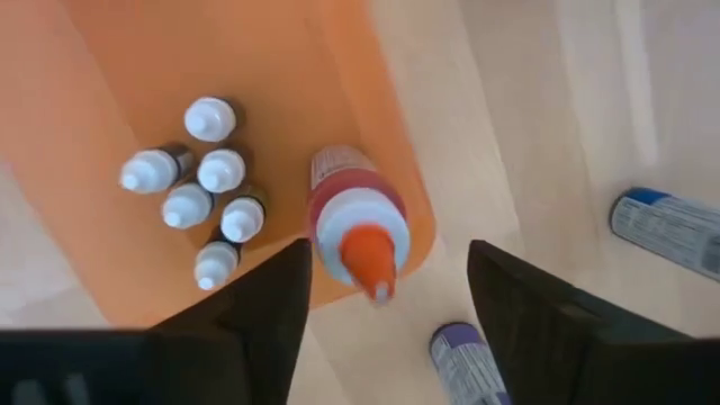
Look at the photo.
Prompt: How far is pixel column 682, row 351 from me, looking through this camera? Tell me briefly.
Response: Close to 1.7 inches.

Prompt: Taking 4 inches as the threshold, is the flat orange tray at column 134, row 78 beyond it from the camera? Return a boolean.
Response: True

Prompt: Tell me the distance from the camera to the red food coloring bottle at column 351, row 219. Tell me briefly.
Response: Roughly 3.9 inches from the viewpoint.

Prompt: Checking: how far is pixel column 43, row 43 from my camera right now? Tell me briefly.
Response: Estimated at 6.4 inches.

Prompt: Determine the distance from the red food coloring bottle at column 351, row 219 to the flat orange tray at column 134, row 78. Tell me briefly.
Response: I'd say 5.6 inches.

Prompt: Pixel column 26, row 142 is how far from the camera? Tell me briefly.
Response: Somewhere near 6.8 inches.

Prompt: How distant is pixel column 682, row 351 from pixel column 303, row 87? Tell me briefly.
Response: That's roughly 6.7 inches.

Prompt: What is the distance between the camera and pixel column 691, row 173? Tell me briefly.
Response: Around 8.8 inches.

